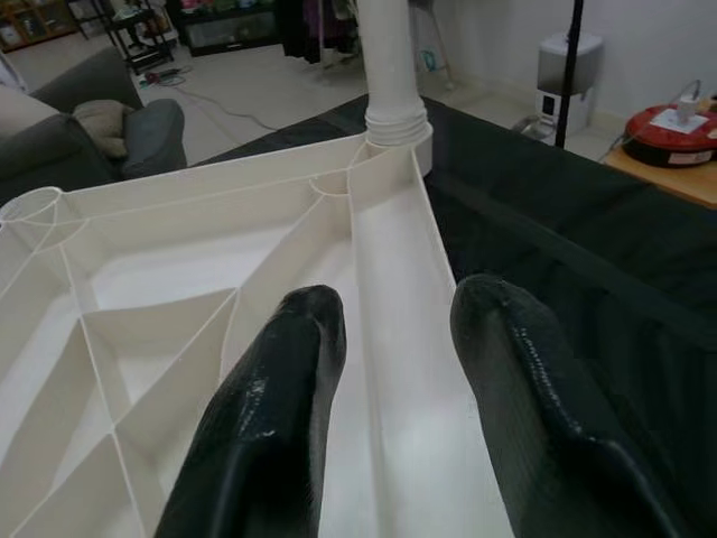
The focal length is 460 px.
### Please estimate how far the leg at pixel [387, 57] lies from the point at [687, 183]. Use a full sentence.
The actual distance between the leg at pixel [387, 57] and the point at [687, 183] is close to 81.3 cm.

### Find the distance between the leg at pixel [387, 57] and the camera. Use a full sentence.
Relative to the camera, the leg at pixel [387, 57] sits at a depth of 31.2 cm.

### How far do you reckon the point at [67, 244] is from the point at [312, 243]? Use a full sentence.
The estimated distance from the point at [312, 243] to the point at [67, 244] is 15.7 cm.

### Is the point at [89, 325] nearer the camera than the point at [453, 311], or is it the reverse? Use a full sentence.
Of the point at [89, 325] and the point at [453, 311], the lower depth value goes to the point at [453, 311].

### camera to the point at [687, 183] longer than camera to the point at [67, 244]?
Yep.

### Next: depth of the point at [494, 128] minus depth of the point at [312, 243]. Use a full sentence.
From the camera, the point at [494, 128] is more distant than the point at [312, 243] by 18.8 cm.

### What's the camera depth reading for the point at [322, 235]? Use a full sentence.
Looking through the camera, the point at [322, 235] is about 28.1 cm away.

### In the actual world, the point at [494, 128] is how far from the point at [89, 325]? Use a full sentence.
The straight-line distance between the point at [494, 128] and the point at [89, 325] is 39.2 cm.

